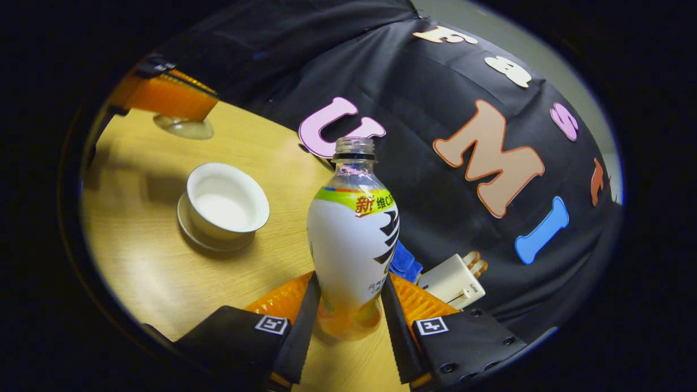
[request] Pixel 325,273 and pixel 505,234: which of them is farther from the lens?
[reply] pixel 505,234
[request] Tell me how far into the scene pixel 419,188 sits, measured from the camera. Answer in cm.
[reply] 55.5
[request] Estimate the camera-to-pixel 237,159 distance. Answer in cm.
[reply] 31.9
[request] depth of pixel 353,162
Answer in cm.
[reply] 9.6
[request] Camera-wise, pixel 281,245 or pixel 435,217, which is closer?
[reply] pixel 281,245
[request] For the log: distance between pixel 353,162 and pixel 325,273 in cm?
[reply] 7.2
